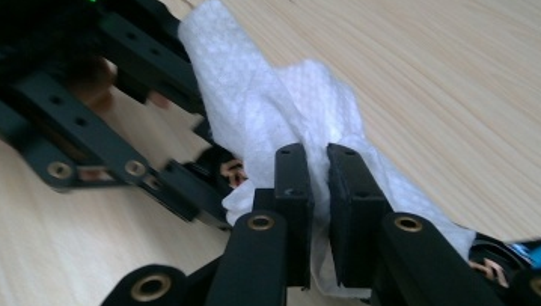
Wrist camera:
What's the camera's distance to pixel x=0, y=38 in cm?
10.3
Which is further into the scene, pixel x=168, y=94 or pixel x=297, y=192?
pixel x=168, y=94
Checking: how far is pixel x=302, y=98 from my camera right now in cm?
12.9
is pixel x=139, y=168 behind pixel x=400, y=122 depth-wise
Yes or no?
No.
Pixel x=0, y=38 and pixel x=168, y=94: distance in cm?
5.6
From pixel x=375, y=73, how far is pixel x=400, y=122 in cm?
4.9
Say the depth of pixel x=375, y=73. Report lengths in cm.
24.8
